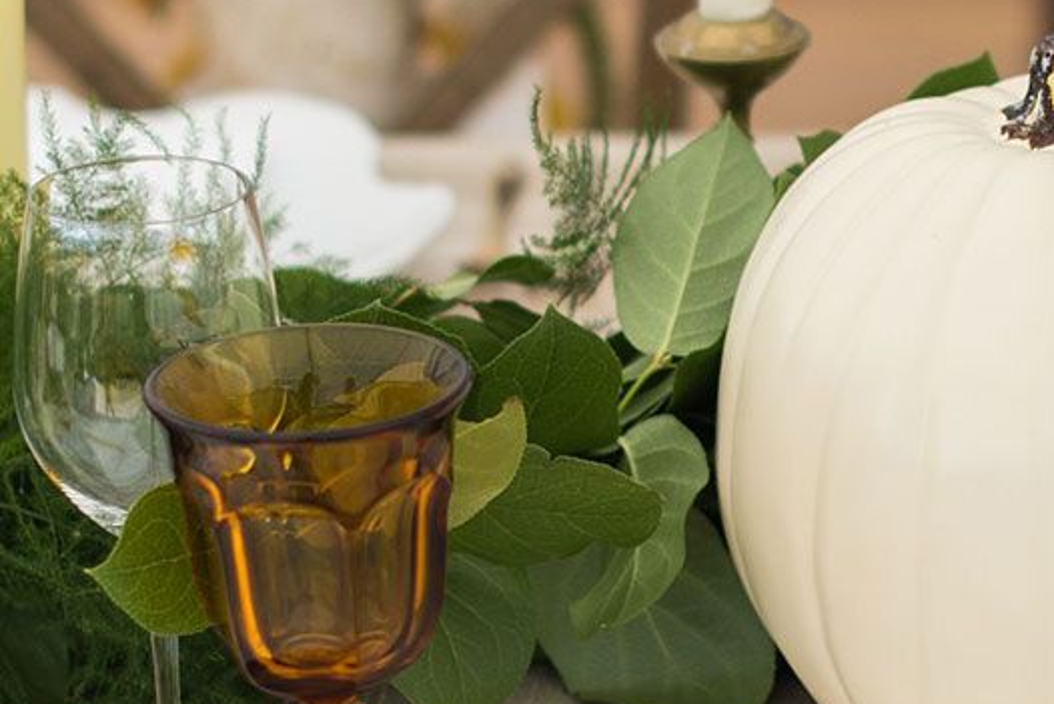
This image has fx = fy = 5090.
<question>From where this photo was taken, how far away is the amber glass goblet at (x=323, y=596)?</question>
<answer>Estimated at 1.36 m.</answer>
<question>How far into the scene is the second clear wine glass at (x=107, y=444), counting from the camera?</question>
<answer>It's 1.43 m away.</answer>
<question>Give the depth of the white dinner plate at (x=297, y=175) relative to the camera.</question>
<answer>It's roughly 1.96 m from the lens.</answer>
